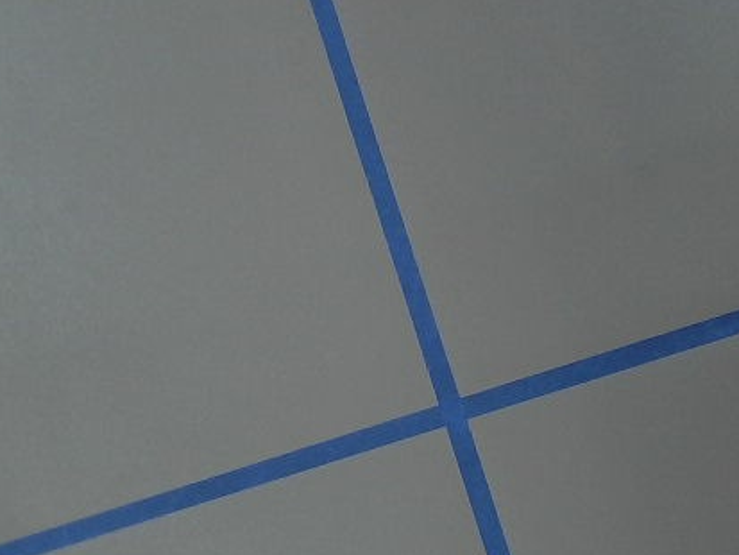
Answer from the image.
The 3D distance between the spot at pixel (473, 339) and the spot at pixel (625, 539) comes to 10.9 cm.
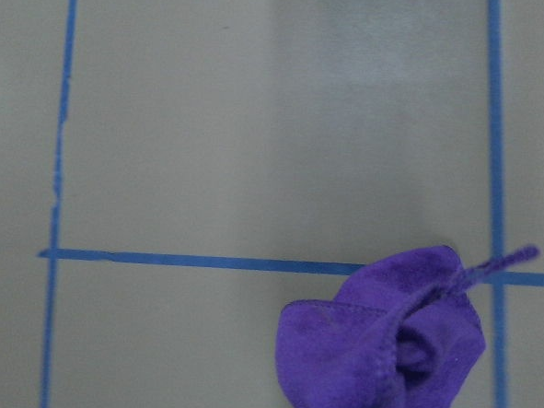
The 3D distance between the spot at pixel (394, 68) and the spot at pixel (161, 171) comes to 22.8 cm.
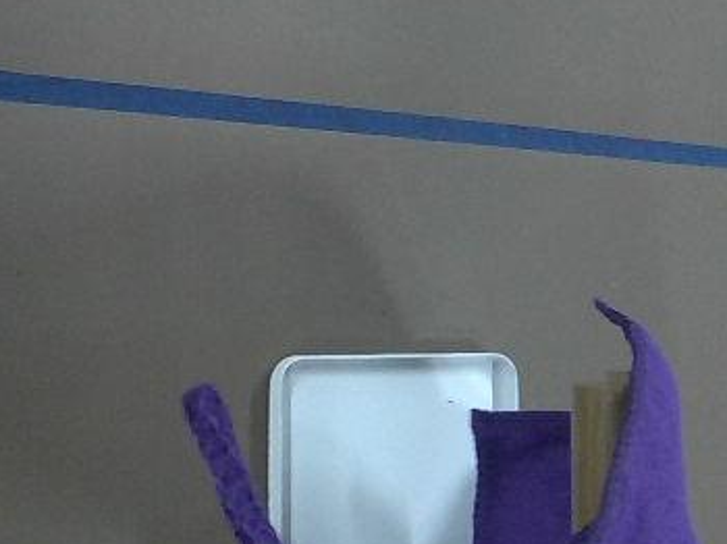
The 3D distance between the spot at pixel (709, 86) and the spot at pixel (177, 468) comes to 30.8 cm.
